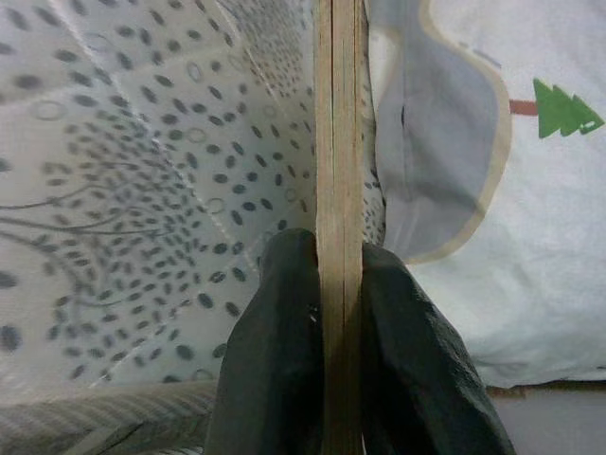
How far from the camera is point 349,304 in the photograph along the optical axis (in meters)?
0.07

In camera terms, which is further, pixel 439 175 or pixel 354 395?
pixel 439 175

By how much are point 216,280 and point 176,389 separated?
4.7 centimetres

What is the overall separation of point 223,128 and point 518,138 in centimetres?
18.5

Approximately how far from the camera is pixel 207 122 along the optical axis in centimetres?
19.7

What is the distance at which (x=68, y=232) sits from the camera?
0.14 m

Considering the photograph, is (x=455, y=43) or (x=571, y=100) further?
(x=455, y=43)

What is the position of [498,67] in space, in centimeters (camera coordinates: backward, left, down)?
(-26.1, -13.1, -10.7)

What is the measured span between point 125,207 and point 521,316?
0.744 feet

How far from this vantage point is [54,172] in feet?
0.47

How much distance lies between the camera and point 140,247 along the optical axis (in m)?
0.15

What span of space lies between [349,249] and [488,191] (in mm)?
205

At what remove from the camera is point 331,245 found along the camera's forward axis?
0.250ft

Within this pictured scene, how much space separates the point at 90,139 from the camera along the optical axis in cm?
15.5

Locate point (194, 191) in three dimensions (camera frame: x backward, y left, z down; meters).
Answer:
(-0.180, 0.052, -0.016)

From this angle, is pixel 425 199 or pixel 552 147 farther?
pixel 425 199

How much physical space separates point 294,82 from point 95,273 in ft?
0.58

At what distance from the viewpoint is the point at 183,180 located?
177mm

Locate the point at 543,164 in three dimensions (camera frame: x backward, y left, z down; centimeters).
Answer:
(-23.7, -14.6, -3.7)

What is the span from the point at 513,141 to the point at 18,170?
262mm

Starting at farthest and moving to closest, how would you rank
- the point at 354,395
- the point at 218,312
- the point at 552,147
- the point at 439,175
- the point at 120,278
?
the point at 439,175
the point at 552,147
the point at 218,312
the point at 120,278
the point at 354,395

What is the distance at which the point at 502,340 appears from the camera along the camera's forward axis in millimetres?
236

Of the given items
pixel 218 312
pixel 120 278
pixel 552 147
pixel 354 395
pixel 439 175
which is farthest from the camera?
pixel 439 175
